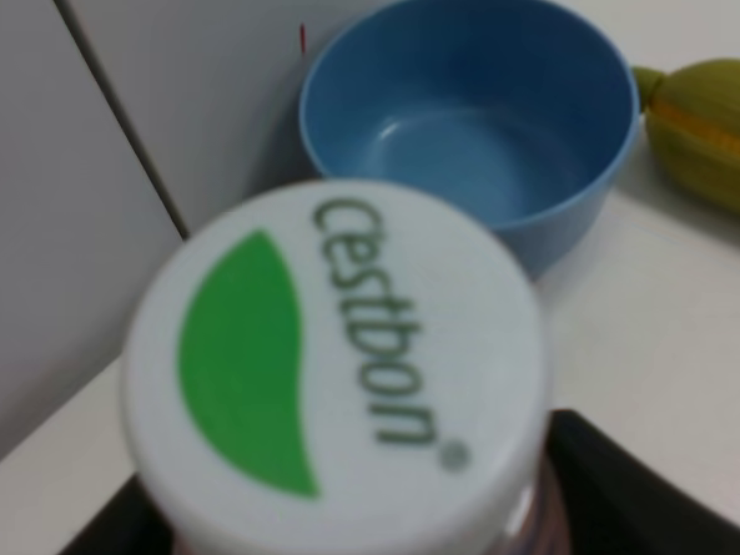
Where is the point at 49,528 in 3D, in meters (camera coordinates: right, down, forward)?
(-0.096, 0.075, 0.229)

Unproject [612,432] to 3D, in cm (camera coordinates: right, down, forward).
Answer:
(7.4, 4.7, 23.4)

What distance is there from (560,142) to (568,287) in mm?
56

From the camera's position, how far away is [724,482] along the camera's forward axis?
8.89 inches

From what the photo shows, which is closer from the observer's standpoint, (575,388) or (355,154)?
(575,388)

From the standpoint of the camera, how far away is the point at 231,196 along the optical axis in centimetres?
27.3

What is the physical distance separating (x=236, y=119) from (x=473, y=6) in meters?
0.092

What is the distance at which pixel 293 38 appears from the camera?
0.253m

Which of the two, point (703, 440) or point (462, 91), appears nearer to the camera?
point (703, 440)

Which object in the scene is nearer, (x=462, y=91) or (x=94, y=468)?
(x=94, y=468)

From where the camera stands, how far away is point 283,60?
0.256m

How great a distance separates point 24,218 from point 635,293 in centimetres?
19.2

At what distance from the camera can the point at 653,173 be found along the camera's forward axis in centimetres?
28.6

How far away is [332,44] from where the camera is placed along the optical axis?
0.254 metres

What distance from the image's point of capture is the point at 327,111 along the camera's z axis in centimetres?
26.1

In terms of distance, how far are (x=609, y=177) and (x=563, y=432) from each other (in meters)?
0.144

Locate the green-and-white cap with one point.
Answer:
(338, 372)

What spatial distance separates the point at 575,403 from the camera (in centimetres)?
23.9
